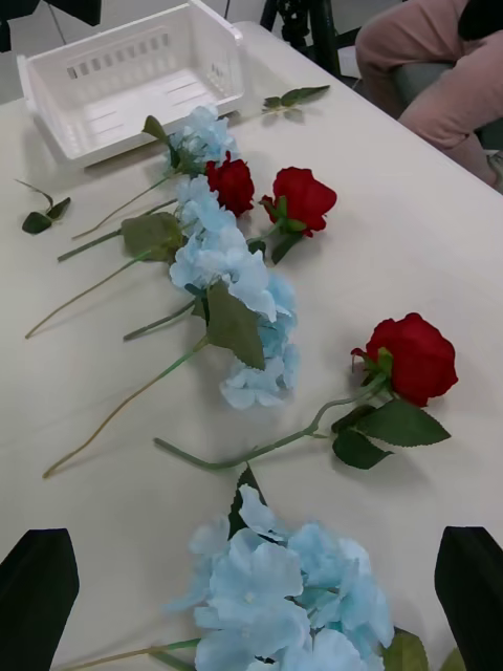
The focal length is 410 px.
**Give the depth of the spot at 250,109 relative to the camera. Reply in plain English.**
Its depth is about 30.1 in.

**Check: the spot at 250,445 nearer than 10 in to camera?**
No

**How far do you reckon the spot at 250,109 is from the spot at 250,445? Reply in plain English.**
Close to 25.3 in.

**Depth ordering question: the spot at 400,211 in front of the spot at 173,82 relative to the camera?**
Yes

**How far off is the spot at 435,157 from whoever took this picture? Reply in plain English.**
Its depth is about 23.7 in.

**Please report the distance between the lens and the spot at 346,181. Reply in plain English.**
23.7 in or so.

